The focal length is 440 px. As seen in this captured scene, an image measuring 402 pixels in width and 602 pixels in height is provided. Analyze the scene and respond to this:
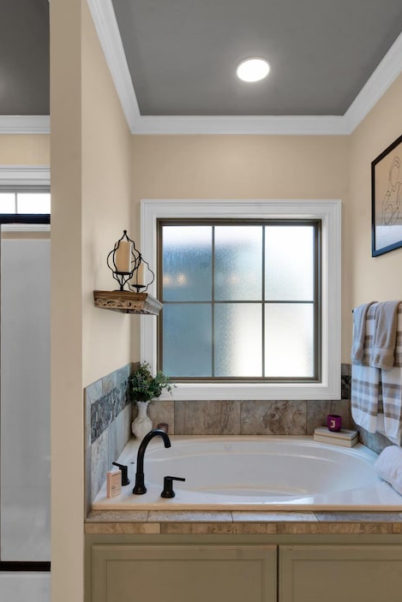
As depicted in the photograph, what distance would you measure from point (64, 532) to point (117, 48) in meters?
2.05

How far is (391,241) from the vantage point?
7.34ft

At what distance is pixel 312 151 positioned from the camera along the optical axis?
110 inches

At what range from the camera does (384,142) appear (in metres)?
2.35

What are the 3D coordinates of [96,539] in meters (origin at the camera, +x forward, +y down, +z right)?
(1.57, 0.89, -0.39)

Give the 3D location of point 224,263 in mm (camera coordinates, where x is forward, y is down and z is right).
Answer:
(2885, -242, 150)

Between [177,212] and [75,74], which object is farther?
[177,212]

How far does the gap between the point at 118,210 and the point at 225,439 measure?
1.46 meters

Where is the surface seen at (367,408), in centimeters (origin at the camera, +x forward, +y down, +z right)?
(223, 56, 86)

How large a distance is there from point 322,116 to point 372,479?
210cm

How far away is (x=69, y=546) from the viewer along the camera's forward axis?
155 centimetres

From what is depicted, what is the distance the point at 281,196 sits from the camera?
9.08 ft

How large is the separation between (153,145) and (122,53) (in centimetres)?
69

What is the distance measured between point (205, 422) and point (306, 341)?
0.85 metres

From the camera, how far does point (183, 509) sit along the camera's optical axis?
1658mm

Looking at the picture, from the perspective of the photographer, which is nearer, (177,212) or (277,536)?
(277,536)

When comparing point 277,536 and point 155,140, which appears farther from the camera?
point 155,140

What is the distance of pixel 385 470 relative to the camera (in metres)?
1.92

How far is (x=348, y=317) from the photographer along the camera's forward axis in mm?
2771

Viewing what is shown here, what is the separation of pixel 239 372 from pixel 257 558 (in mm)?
1353

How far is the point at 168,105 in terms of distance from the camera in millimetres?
2599
